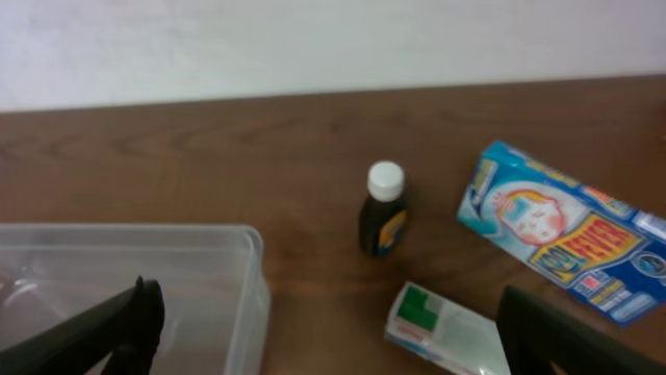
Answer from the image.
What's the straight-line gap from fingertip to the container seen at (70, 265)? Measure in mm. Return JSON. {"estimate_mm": 392}
